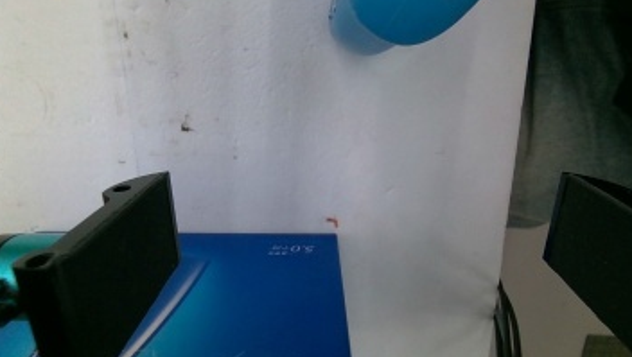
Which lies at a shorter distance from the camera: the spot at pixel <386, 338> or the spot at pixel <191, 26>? The spot at pixel <191, 26>.
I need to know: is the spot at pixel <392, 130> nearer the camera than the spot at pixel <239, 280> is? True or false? False.
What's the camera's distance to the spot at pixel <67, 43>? 0.280 m.
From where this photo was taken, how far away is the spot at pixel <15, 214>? 0.314 m.
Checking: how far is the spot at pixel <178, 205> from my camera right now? 0.313 m.
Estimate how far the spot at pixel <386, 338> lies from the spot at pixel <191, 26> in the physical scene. 0.302 m.
